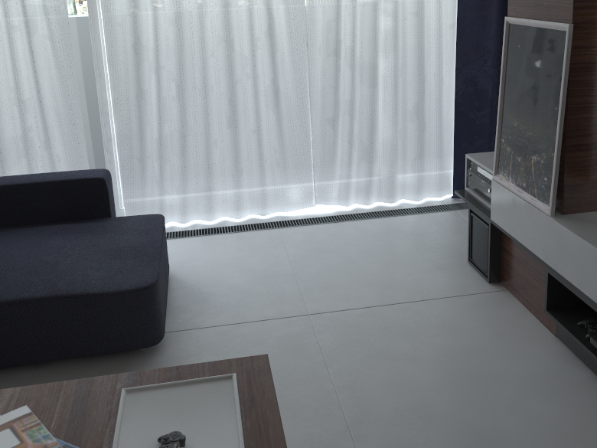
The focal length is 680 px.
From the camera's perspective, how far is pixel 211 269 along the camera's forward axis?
3.43 m

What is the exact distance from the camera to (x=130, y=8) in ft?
11.7

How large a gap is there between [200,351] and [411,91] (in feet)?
6.86

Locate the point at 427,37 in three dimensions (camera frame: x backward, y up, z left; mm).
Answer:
(-3916, 1105, -770)

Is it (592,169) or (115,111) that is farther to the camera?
(115,111)

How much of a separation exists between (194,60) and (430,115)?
1463 mm

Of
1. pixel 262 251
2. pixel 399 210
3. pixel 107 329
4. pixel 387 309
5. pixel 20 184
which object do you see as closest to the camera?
pixel 107 329

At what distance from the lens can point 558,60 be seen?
2347 millimetres

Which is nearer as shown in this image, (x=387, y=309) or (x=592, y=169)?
(x=592, y=169)

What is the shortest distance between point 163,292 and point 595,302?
1664mm

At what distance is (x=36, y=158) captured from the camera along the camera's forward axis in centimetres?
384

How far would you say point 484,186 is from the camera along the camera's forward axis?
318 centimetres

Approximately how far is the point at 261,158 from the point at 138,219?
3.11ft

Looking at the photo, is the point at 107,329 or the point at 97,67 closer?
the point at 107,329

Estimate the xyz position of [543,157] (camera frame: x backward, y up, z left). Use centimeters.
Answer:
(-252, 25, -92)

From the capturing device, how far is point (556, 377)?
243 cm

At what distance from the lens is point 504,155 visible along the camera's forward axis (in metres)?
2.83

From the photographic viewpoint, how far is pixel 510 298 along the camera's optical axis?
299 cm

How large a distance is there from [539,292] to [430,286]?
20.8 inches

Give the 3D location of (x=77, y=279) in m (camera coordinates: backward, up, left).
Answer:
(-2.65, -0.21, 0.84)

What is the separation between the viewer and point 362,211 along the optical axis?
4.11 metres

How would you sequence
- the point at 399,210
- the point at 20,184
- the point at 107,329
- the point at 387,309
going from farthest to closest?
the point at 399,210, the point at 20,184, the point at 387,309, the point at 107,329

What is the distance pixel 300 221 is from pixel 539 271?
163cm
